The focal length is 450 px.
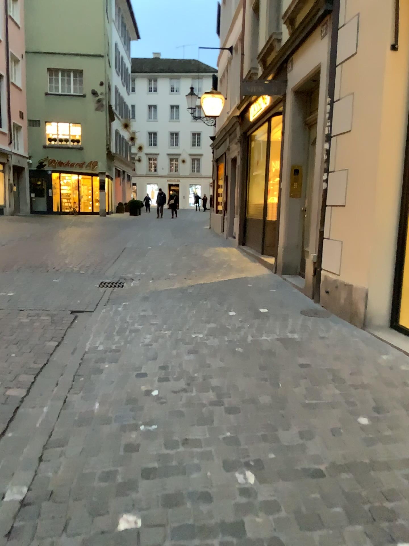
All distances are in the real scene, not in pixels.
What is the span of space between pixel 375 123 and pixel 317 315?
200cm

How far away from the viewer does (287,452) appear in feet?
7.36

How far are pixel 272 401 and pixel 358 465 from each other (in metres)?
0.74

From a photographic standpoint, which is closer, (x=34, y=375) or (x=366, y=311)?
(x=34, y=375)

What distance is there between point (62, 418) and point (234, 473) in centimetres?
108

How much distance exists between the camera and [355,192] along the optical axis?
446 cm

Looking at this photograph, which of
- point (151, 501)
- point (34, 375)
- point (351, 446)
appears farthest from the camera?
point (34, 375)

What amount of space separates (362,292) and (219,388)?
204 centimetres

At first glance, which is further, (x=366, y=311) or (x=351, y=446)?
(x=366, y=311)

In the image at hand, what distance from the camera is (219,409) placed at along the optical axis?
2701 mm

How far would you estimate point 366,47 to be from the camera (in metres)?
4.28

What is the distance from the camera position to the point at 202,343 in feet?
12.9

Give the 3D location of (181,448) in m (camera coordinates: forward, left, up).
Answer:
(2.28, 0.11, -0.92)

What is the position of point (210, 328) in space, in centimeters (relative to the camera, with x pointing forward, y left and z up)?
(436, -7, -59)

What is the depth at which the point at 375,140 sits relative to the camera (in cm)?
403

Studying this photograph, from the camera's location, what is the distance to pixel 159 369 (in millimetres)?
3330

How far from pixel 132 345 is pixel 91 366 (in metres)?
0.55

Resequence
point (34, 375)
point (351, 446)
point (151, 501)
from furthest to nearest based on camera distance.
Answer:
point (34, 375) > point (351, 446) > point (151, 501)

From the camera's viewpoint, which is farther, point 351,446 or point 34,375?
point 34,375

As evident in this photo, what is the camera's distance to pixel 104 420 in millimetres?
2555

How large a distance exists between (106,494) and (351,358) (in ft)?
7.47

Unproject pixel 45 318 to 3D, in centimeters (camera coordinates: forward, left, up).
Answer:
(454, 160, -51)

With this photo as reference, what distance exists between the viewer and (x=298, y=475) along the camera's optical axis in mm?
2053
